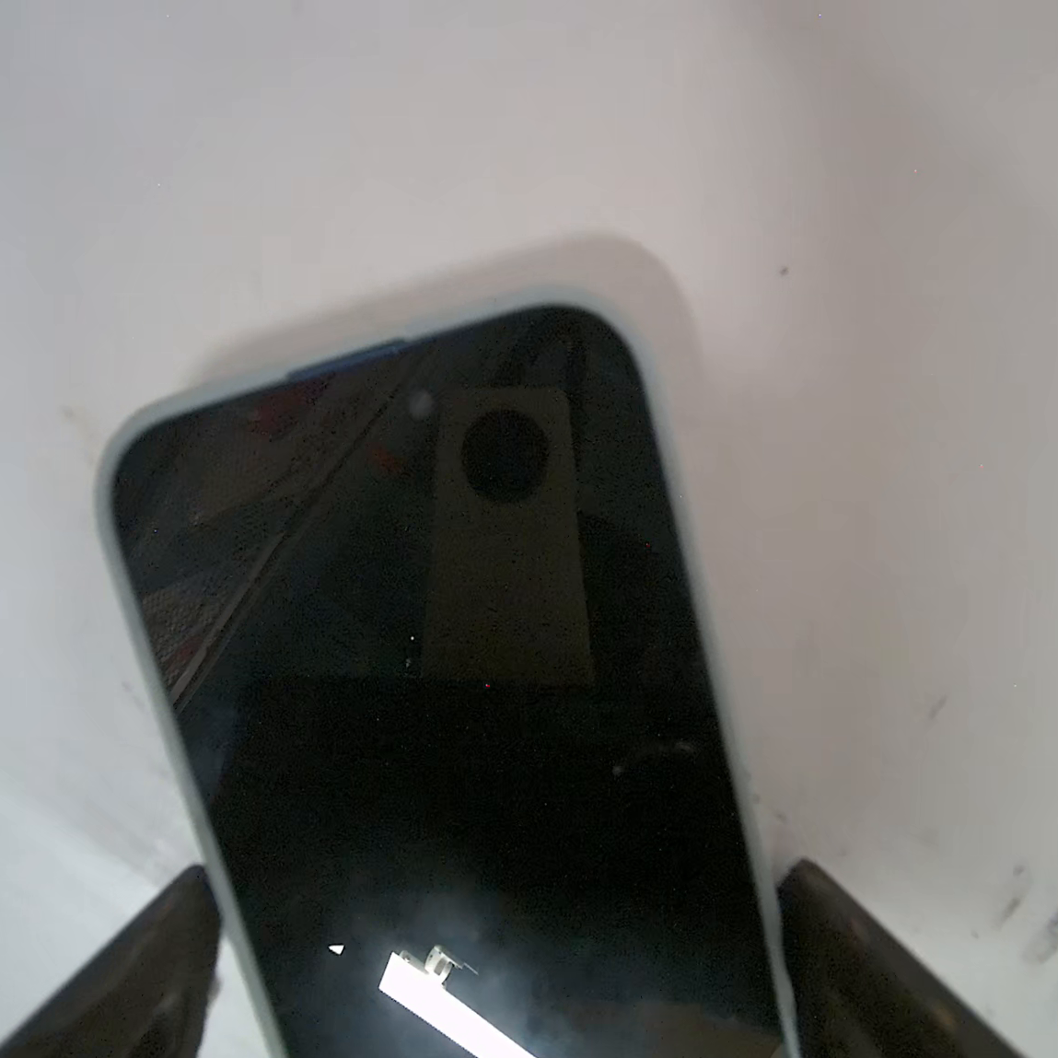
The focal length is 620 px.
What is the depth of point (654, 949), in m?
0.090
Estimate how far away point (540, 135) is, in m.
0.082
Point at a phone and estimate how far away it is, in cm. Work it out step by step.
Location: (396, 531)
Edge pixels: (201, 817), (713, 689)
Span in pixels = √((713 - 201)² + (817 - 689)²) = 528 px
Real span ≈ 7.5 cm
Distance = focal length · real span / span in pixels = 620 · 7.5 / 528 = 8.8 cm
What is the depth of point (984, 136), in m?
0.082
